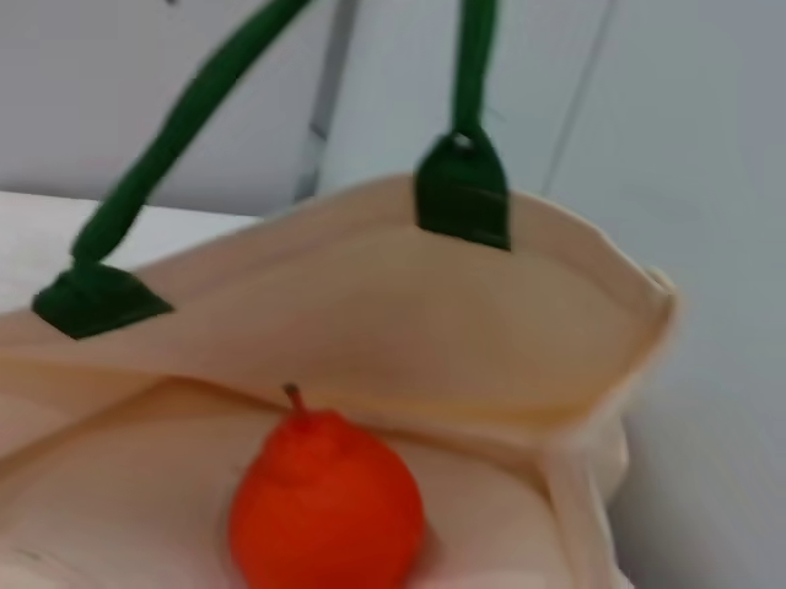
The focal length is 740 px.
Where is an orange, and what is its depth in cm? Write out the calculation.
Location: (326, 515)
Edges: (246, 475), (415, 556)
Size in pixels = sqrt((415 - 246)^2 + (556 - 475)^2) = 187 px
True size ≈ 8.2 cm
Depth = focal length * true size / size in pixels = 740 * 8.2 / 187 = 32.4 cm
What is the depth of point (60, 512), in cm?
33.6
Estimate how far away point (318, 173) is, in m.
0.86
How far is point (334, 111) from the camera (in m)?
0.83
